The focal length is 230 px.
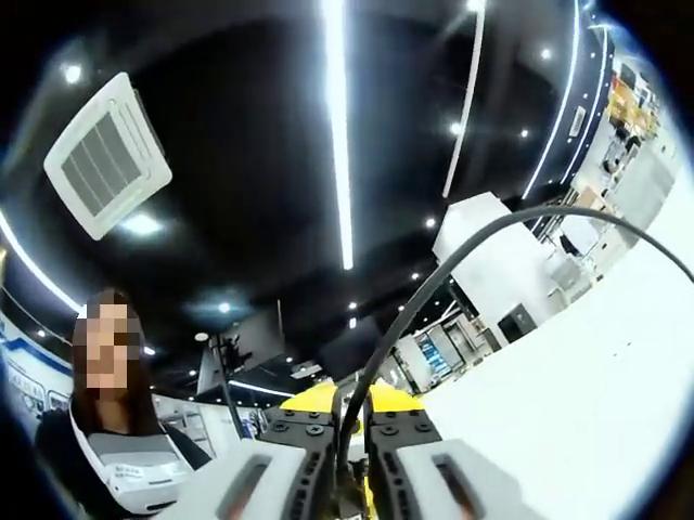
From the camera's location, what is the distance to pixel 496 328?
283.4 centimetres

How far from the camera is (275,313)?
1030 millimetres

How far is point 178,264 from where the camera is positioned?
7.443 feet

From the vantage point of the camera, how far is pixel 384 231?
11.130 ft

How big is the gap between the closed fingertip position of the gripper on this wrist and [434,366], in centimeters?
589.1

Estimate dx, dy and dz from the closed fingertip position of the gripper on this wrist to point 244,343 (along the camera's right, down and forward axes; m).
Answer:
(-0.525, 0.273, 0.864)

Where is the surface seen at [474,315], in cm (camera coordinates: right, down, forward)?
(203.4, 65.1, 334.5)

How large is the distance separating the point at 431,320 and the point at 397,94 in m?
5.156

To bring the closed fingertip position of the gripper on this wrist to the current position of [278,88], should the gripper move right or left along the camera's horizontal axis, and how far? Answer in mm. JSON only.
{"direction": "left", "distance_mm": 637}

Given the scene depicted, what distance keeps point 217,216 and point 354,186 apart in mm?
1609

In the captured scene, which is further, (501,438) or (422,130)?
(422,130)

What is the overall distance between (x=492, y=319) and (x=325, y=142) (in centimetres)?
316.7

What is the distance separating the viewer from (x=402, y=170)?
8.716ft

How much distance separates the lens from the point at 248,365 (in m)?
0.909

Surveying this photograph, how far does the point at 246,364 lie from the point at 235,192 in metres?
1.814

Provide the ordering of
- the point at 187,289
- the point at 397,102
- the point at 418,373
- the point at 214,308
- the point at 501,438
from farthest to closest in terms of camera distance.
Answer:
the point at 418,373
the point at 214,308
the point at 187,289
the point at 397,102
the point at 501,438

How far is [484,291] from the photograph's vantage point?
289.8 cm

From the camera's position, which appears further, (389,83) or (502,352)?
(389,83)

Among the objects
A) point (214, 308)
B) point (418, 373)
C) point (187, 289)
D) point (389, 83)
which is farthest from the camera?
point (418, 373)

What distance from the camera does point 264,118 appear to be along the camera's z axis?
5.182 feet

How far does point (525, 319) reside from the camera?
6.805 ft

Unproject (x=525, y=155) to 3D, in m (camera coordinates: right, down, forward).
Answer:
(3.482, -2.417, 3.085)

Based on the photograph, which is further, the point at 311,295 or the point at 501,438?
the point at 311,295

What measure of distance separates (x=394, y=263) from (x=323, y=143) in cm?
264.0

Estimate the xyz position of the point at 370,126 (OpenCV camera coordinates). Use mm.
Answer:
(206, -1587, 2036)

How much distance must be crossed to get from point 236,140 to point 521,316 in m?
3.495

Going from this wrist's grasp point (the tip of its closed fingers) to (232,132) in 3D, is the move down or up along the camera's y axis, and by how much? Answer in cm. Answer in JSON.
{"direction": "up", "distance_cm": 134.0}
